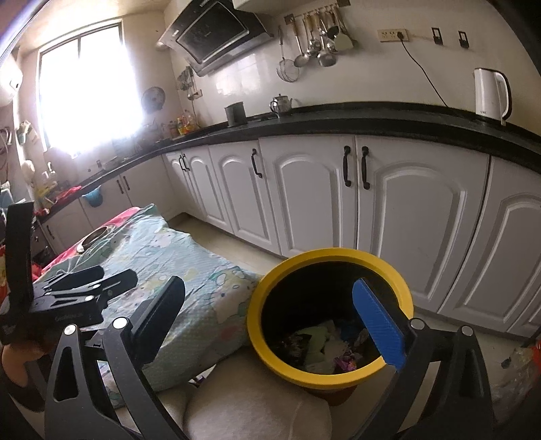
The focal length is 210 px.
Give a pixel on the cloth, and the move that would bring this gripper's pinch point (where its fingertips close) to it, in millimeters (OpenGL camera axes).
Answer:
(189,270), offset (-149, -54, -233)

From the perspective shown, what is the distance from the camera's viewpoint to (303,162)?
68.1 centimetres

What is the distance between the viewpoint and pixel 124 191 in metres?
1.395

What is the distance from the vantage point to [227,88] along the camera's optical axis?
1447 millimetres

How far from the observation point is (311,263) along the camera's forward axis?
407 millimetres

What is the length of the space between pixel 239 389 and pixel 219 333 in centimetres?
9.2

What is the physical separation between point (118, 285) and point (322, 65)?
4.170 ft

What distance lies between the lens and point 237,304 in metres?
0.300

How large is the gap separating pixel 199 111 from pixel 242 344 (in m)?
2.180

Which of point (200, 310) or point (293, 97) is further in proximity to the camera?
point (293, 97)

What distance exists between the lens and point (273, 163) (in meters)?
0.779

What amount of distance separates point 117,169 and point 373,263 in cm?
179.3

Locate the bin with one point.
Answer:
(324, 372)

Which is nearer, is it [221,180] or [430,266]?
[430,266]

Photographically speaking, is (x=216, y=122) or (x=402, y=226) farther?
(x=216, y=122)

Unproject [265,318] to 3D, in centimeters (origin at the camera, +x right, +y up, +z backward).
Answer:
(-0.5, -17.1, -34.2)

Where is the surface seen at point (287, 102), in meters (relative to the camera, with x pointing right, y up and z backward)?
(0.111, 0.703, -1.075)

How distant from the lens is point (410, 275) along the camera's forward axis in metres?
0.574

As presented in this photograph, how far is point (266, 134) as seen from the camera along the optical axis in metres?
0.712
